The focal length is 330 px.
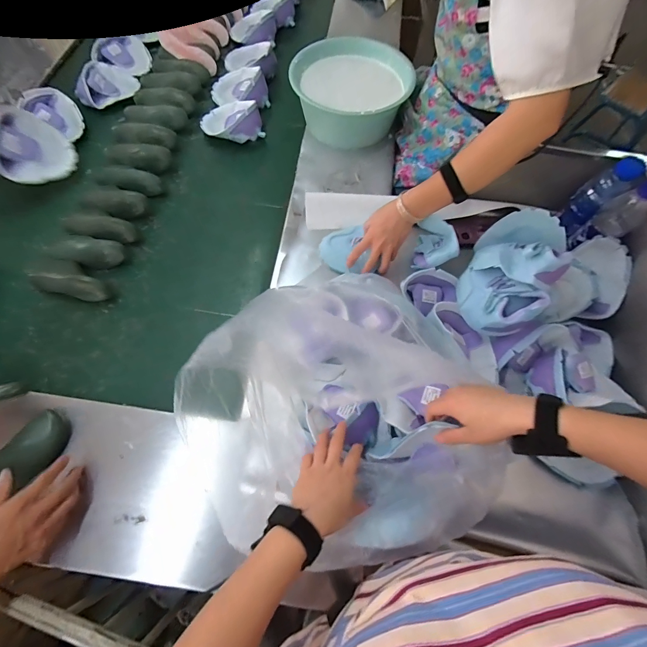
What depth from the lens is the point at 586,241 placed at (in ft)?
2.075

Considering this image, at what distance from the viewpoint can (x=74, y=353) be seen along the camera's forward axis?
652 mm

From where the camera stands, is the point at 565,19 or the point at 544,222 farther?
the point at 544,222

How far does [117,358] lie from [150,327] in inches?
3.21

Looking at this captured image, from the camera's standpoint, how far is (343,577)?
0.547 m

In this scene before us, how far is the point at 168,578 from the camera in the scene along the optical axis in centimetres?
49.9

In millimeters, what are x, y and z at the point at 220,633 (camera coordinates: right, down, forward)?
(-88, 265, 284)

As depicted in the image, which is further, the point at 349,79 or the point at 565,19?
the point at 349,79

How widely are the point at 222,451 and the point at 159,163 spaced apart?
2.304 feet

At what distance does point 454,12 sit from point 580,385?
675mm

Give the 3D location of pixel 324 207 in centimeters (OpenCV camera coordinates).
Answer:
(0.4, -27.7, 79.5)

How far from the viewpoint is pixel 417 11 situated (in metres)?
1.206

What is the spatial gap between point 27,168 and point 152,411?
2.127ft

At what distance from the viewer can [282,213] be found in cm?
80.1

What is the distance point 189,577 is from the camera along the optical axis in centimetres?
51.0

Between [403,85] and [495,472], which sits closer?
[495,472]

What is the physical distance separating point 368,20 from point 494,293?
4.112 ft

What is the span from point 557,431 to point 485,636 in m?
0.217

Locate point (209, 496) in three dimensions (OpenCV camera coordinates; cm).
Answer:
(-19.9, 30.1, 57.8)

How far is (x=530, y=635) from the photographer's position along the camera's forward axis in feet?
0.612

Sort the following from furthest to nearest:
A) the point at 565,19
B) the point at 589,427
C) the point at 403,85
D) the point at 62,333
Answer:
the point at 403,85 > the point at 62,333 > the point at 565,19 > the point at 589,427

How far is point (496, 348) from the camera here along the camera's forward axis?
1.959ft

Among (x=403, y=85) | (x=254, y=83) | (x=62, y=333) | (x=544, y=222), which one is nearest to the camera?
(x=544, y=222)
